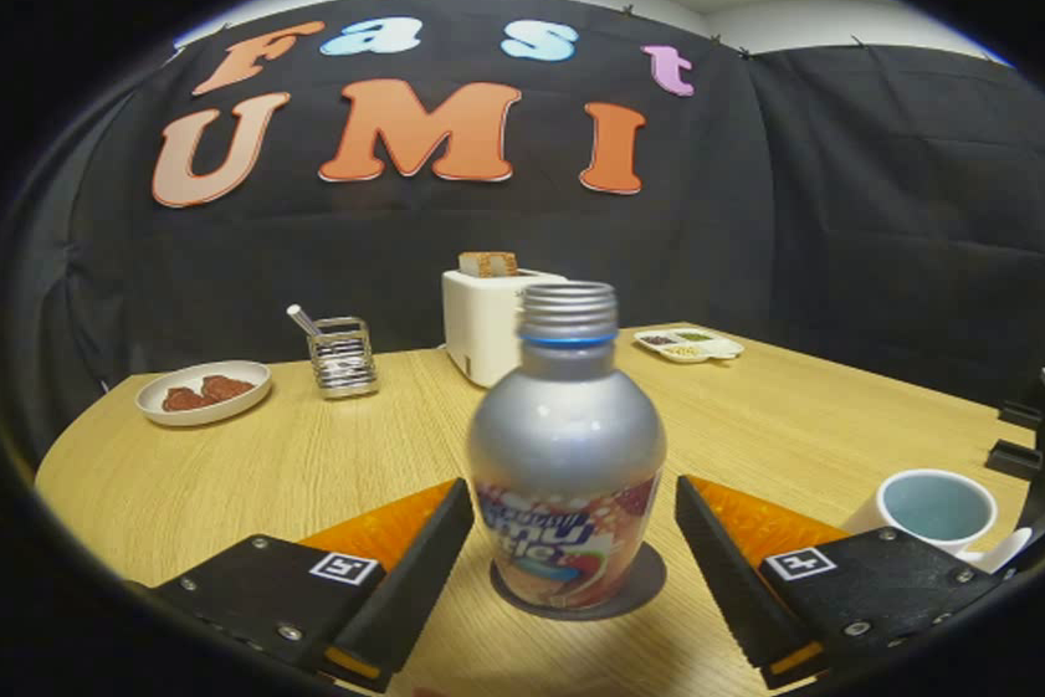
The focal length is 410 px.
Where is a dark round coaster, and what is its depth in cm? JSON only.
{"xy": [644, 590], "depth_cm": 16.3}
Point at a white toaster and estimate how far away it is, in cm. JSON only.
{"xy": [490, 323], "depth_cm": 41.2}
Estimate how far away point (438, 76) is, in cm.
50.7
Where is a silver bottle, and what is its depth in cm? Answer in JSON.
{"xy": [567, 454], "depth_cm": 11.3}
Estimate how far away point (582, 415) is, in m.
0.12
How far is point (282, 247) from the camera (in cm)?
51.8
